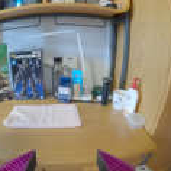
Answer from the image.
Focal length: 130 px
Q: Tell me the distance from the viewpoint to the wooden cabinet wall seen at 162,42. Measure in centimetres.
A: Looks like 42.2 centimeters.
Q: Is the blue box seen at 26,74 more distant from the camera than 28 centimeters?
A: Yes
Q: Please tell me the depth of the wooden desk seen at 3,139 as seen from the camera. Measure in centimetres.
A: It's 39.0 centimeters away.
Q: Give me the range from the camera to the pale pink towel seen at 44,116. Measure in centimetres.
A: Depth: 56.0 centimeters.
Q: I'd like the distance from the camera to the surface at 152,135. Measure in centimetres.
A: 48.3 centimeters or so.
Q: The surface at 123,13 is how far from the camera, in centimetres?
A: 63.3 centimeters or so.
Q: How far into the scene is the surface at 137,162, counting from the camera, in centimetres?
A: Estimated at 43.8 centimeters.
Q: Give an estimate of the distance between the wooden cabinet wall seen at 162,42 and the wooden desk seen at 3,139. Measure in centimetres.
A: About 75.6 centimeters.
